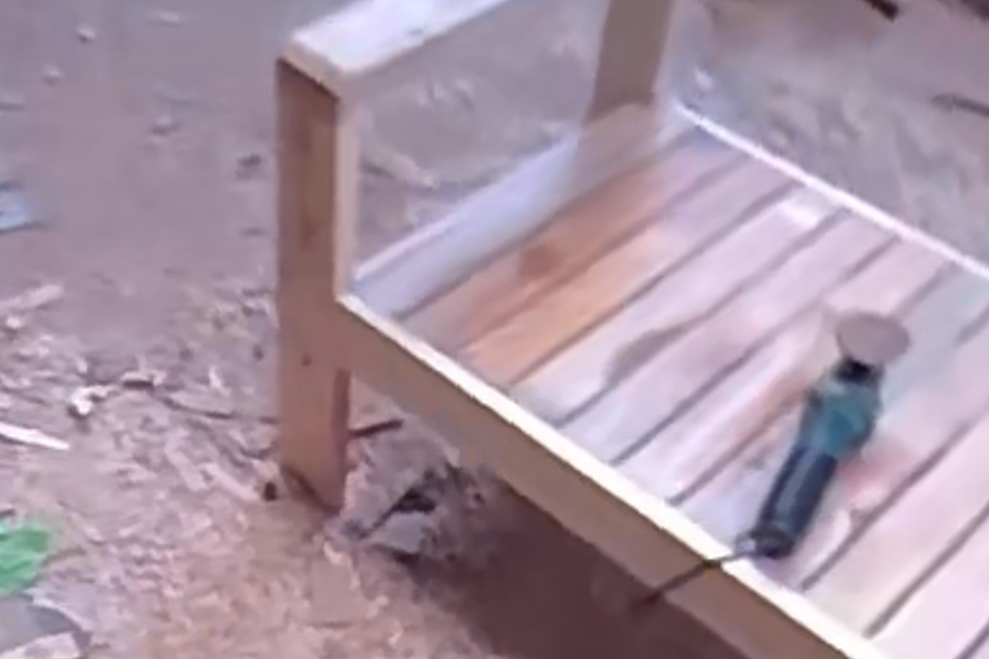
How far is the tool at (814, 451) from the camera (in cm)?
149.2
